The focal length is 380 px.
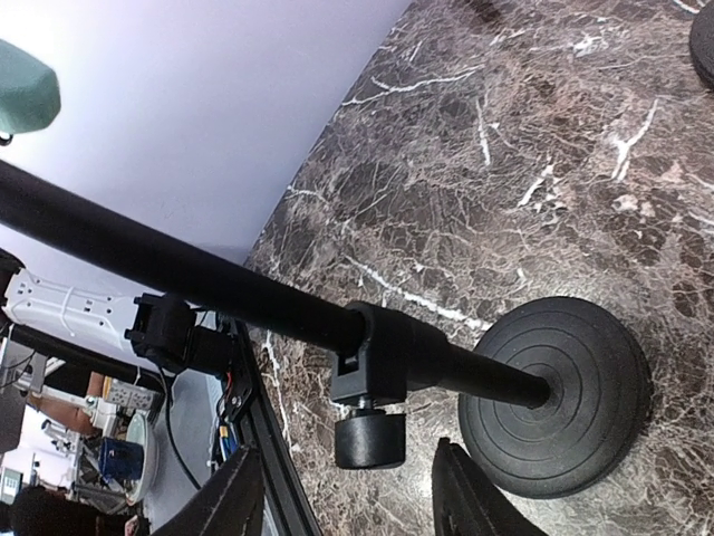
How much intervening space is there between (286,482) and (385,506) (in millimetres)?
130

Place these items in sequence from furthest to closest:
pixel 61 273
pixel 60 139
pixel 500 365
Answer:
pixel 61 273 → pixel 60 139 → pixel 500 365

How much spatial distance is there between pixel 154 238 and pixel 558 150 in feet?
0.865

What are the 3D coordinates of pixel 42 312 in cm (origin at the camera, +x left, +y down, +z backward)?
(37.9, 5.4, -37.2)

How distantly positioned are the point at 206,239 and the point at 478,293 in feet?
1.701

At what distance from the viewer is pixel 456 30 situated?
0.398 m

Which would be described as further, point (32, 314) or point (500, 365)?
point (32, 314)

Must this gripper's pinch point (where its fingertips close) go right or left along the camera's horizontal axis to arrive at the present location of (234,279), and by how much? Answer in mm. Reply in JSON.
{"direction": "left", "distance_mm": 24}

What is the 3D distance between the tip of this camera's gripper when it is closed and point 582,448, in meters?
0.126

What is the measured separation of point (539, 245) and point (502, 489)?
0.151 metres

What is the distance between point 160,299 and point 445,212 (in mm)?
353

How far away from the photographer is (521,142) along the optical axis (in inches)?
10.45

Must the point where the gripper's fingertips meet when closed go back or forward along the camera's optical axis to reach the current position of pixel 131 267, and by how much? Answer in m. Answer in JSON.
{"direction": "back", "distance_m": 0.025}

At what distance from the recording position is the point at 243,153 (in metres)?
0.599

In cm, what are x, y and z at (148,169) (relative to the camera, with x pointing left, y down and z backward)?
(32.1, -16.2, -55.1)

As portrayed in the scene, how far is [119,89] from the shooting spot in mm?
477

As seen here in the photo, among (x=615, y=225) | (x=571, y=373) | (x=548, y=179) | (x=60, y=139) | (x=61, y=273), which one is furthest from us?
(x=61, y=273)

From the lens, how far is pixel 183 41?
483mm

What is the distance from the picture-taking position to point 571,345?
170 mm

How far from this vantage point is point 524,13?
30.7 centimetres

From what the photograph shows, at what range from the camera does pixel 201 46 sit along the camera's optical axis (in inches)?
19.58

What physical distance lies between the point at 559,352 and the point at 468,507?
0.142m

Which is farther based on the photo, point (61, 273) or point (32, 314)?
point (61, 273)

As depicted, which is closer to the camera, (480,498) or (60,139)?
(480,498)

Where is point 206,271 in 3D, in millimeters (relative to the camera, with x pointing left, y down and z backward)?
(29, 1, -76)

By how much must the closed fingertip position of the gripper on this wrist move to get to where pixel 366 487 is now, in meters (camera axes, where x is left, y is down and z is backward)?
(-0.015, 0.112, -0.163)

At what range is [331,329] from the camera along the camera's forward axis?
0.092 m
